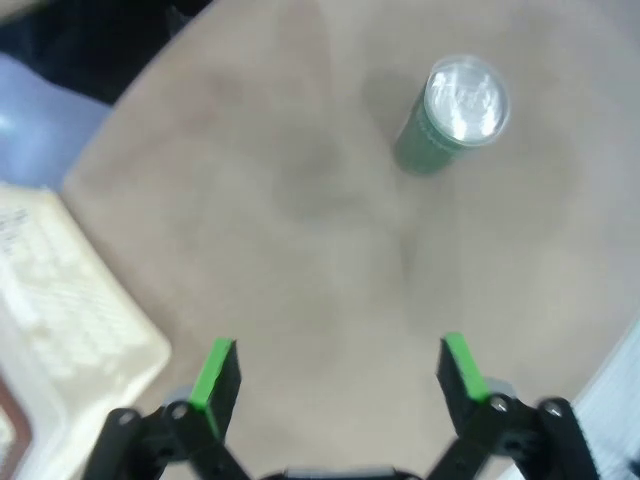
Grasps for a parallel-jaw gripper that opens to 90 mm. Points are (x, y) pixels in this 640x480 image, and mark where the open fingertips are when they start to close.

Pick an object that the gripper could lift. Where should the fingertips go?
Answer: [[409, 81], [497, 154]]

